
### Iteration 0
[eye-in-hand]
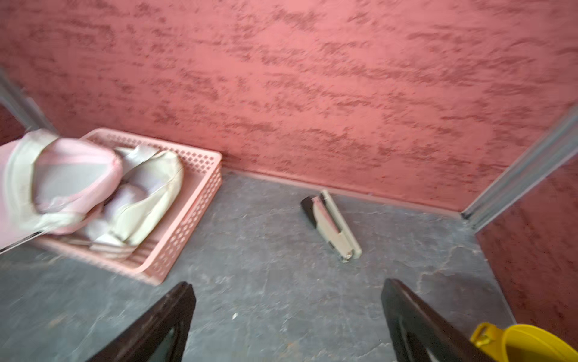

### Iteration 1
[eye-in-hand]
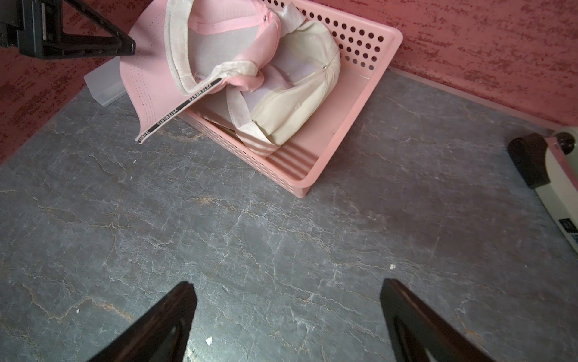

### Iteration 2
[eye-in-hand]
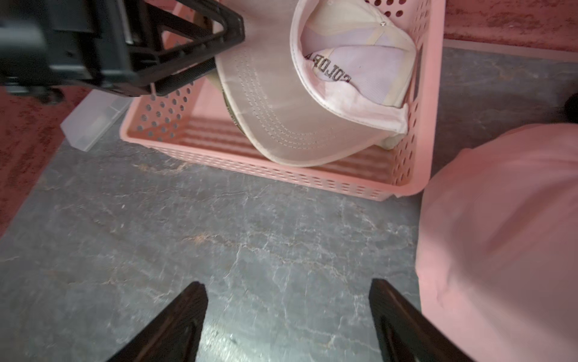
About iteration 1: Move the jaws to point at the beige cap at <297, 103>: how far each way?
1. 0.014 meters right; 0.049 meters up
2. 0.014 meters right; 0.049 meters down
1
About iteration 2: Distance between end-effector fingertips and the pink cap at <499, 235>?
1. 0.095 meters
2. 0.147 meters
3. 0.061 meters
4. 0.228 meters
2
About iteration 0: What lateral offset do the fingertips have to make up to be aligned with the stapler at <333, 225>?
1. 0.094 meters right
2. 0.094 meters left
1
